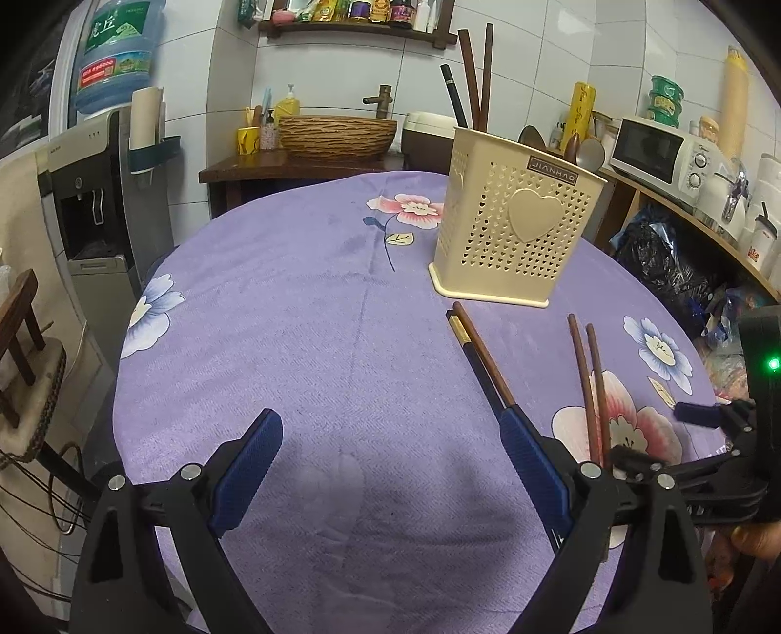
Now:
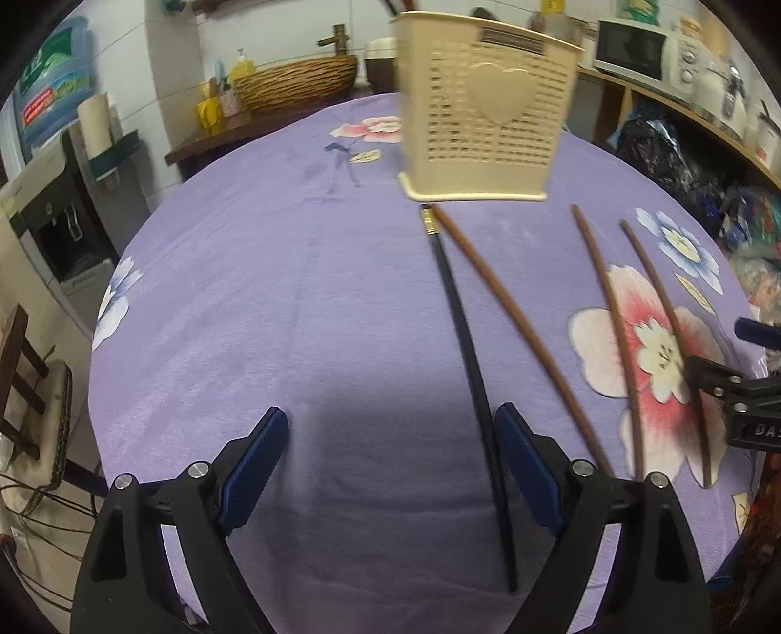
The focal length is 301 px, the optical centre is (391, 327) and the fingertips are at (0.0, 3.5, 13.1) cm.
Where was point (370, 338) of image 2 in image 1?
[403, 412]
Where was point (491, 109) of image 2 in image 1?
[522, 228]
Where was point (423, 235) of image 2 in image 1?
[446, 330]
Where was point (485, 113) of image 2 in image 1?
[516, 231]
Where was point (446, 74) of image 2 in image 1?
[493, 194]
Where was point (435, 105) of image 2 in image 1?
[477, 219]
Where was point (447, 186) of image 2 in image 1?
[470, 287]
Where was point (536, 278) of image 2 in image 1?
[533, 379]
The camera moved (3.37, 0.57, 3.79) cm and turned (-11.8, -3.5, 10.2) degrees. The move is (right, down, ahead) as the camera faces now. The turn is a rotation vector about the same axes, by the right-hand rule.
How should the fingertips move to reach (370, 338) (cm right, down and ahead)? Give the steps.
In image 1: (403, 412)
Lens distortion: small
Corrected for the turn = (403, 412) rotated by (11.8, 3.5, -10.2) degrees = (430, 344)
Disparity in x = 430 - 370 = 60 px
Pixels from centre = 430 - 391 = 39 px
Depth = (focal length · move right - pixels from centre · move ahead) / disparity = (301 · 3.37 - 39 · 3.79) / 60 = (1014.37 - 147.81) / 60 = 866.56 / 60 = 14.4 cm
Right of the camera = (x - centre x) · depth / focal length = (370 - 391) · 14.4 / 301 = -1.0 cm
Down from the camera = (y - centre y) · depth / focal length = (338 - 327) · 14.4 / 301 = 0.5 cm
From the fingertips = (right, down, depth) - fingertips = (-1.0, 0.5, 14.4) - (0.0, 3.5, 13.1) = (-1.0, -3.0, 1.3) cm
Between the fingers? no
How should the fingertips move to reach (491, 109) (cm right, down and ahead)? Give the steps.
In image 1: (522, 228)
Lens distortion: too large to triangulate
Depth by eye ≈ 16.3 cm
Right of the camera ≈ 7.1 cm
Down from the camera ≈ -15.5 cm
From the fingertips = (right, down, depth) - fingertips = (7.1, -15.5, 16.3) - (0.0, 3.5, 13.1) = (7.1, -19.0, 3.2) cm
Between the fingers? no
